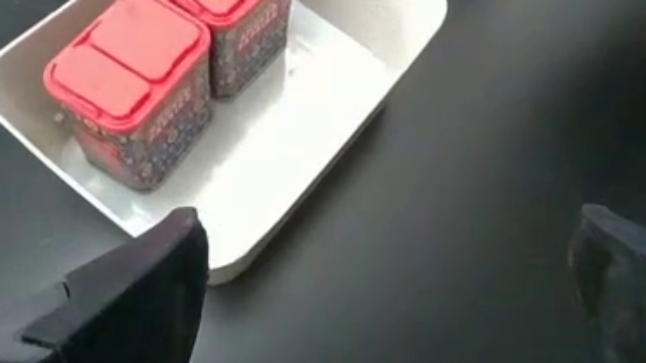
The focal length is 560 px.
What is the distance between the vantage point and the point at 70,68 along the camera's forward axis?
0.236 metres

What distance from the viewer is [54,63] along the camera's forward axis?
0.237 meters

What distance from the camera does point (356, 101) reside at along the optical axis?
34.3 cm

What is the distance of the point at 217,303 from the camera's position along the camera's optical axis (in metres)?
0.296

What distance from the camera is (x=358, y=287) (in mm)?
309

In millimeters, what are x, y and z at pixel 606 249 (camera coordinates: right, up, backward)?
(47, -11, -92)

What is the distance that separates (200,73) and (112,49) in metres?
0.045

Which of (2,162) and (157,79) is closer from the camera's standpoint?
(157,79)

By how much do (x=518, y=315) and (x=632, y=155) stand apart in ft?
0.469

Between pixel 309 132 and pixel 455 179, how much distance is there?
0.305 feet

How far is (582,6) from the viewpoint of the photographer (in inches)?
16.09

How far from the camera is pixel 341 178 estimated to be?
33.0 cm

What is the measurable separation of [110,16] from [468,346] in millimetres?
244

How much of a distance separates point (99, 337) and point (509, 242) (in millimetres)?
297

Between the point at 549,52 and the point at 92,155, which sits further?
the point at 549,52

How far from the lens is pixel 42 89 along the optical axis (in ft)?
0.863

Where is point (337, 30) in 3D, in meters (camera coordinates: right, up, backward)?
(0.010, 0.098, -0.357)

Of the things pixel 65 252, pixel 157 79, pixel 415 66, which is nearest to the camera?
pixel 157 79

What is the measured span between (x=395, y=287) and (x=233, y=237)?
3.62 inches

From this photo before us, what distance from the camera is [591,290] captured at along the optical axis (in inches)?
3.85

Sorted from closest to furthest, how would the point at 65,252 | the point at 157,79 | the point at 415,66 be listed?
1. the point at 157,79
2. the point at 65,252
3. the point at 415,66

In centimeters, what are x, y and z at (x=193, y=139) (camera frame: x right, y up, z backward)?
(-7.2, 2.4, -31.7)
